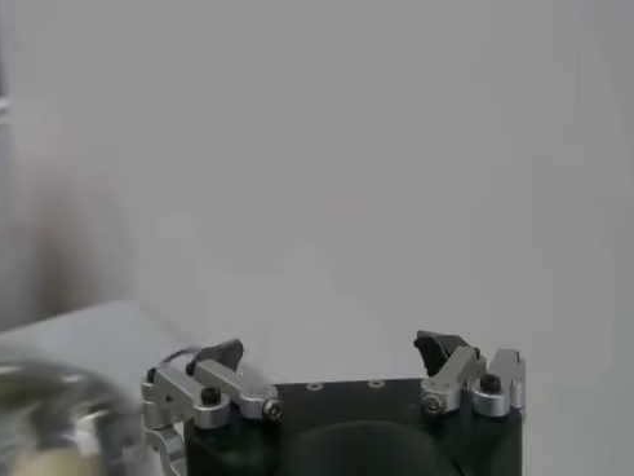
Operator: Could you tell me how far apart the point at <382, 223> and the point at <563, 205> really are?
1: 17cm
2: 4cm
3: 2cm
4: 8cm
Robot: 1
Operator: Is the point at <398, 252> nearer the camera than the point at <449, 106>, or is it the reverse?
1: the point at <449, 106>
2: the point at <398, 252>
Robot: 1
Operator: What distance separates the point at <91, 318> from the point at <323, 117>?
1: 14cm
2: 63cm
3: 29cm
4: 137cm
Robot: 2
Operator: need distance the point at <398, 252> to the point at <612, 80>
1: 23cm
2: 13cm
Robot: 1
Operator: For this image, determine the depth of the point at <563, 205>.
1: 11cm
2: 6cm
3: 19cm
4: 34cm
Robot: 4
Operator: Tell me: the point at <612, 80> or the point at <91, 318>, which is nearer the camera?
1: the point at <612, 80>
2: the point at <91, 318>
Robot: 1
Operator: Tell me the distance from the viewpoint to the point at <323, 117>.
1: 12cm
2: 48cm
3: 95cm
4: 24cm
Robot: 2
